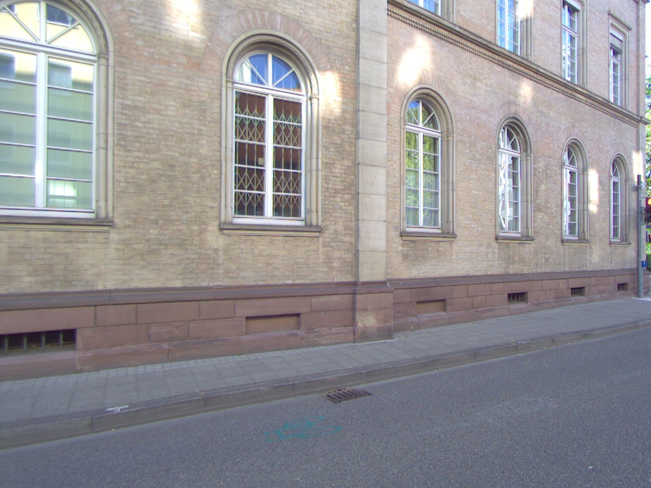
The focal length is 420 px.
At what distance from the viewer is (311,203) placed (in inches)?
263

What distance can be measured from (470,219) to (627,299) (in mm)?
6526

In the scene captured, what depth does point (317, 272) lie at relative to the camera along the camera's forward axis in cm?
671

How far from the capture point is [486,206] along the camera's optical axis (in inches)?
364

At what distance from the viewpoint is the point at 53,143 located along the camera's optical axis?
5541 mm

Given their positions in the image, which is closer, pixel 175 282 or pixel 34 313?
pixel 34 313

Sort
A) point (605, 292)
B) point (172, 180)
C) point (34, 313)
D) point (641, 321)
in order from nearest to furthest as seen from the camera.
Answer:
point (34, 313) < point (172, 180) < point (641, 321) < point (605, 292)

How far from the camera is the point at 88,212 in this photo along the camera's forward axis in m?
5.64

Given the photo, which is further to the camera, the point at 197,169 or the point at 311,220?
the point at 311,220

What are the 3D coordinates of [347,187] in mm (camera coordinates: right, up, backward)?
(382, 901, -6892)

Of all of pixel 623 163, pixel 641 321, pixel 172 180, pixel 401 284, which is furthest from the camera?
pixel 623 163

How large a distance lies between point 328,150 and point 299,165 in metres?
0.54

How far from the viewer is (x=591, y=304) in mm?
10452

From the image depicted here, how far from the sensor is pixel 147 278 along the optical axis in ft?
18.7

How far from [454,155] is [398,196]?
191 centimetres

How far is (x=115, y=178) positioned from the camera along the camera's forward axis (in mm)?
5577

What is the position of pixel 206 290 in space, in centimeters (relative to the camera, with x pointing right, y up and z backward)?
(-165, -63, -599)

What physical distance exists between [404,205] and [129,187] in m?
4.95

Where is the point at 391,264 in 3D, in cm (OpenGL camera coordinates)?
(124, -37, -770)

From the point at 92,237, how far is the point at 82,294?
0.68 metres

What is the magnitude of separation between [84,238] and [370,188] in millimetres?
4123

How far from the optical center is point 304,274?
6.59 m

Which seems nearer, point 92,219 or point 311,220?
point 92,219
